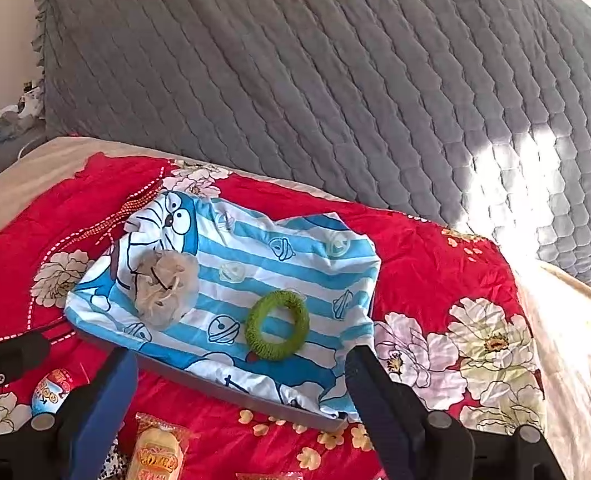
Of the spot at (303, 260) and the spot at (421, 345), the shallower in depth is the spot at (421, 345).
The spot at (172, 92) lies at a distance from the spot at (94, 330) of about 47.7 cm.
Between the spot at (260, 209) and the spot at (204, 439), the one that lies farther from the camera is the spot at (260, 209).
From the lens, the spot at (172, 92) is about 58.4 cm away.
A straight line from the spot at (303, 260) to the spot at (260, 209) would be 13.9 cm long.
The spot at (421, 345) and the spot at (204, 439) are 25.6 cm apart.
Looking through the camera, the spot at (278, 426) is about 28.3 cm away.
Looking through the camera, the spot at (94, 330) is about 29.9 cm away.
